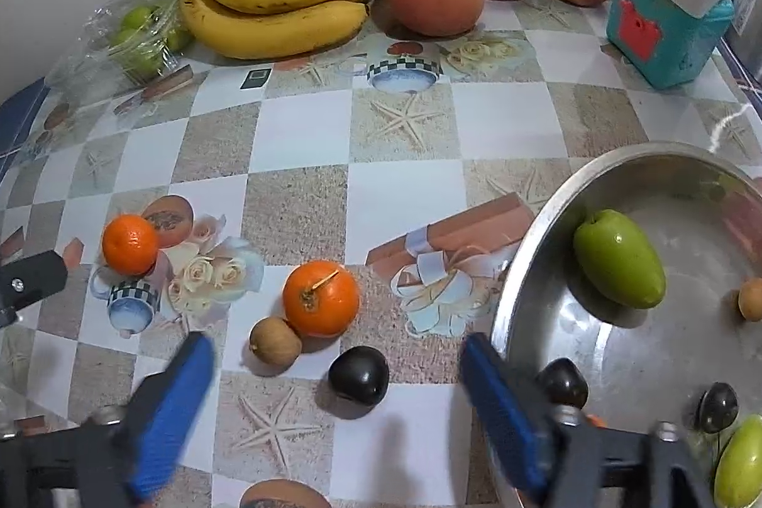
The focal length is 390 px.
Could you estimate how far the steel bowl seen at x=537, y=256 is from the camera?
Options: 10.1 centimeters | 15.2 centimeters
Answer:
15.2 centimeters
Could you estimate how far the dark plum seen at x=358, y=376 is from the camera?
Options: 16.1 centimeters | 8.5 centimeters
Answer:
16.1 centimeters
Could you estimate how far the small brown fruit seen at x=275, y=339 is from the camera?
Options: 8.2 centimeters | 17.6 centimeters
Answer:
17.6 centimeters
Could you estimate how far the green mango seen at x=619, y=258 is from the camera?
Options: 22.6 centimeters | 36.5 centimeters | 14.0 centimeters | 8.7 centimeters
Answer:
14.0 centimeters
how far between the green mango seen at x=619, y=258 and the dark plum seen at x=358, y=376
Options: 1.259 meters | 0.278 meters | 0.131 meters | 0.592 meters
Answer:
0.131 meters
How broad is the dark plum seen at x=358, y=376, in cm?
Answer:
2.7 centimeters
